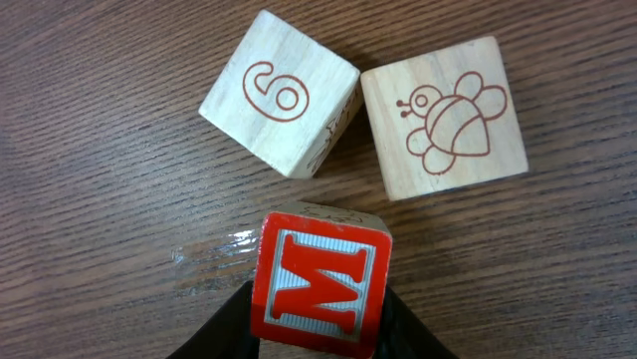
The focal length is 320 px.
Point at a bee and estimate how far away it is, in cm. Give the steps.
Position in the image: (445, 119)
Opposite edges: (406, 137), (506, 108)
Span in pixels = √((506 − 406)² + (137 − 108)²) = 104 px
Physical span ≈ 2.1 cm
Depth = focal length × physical span / span in pixels = 320 × 2.1 / 104 = 6.5 cm
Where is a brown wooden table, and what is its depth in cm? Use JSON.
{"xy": [101, 200], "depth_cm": 12.2}
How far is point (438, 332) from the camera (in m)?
0.099
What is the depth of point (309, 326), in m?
0.075
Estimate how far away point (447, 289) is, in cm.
9.9
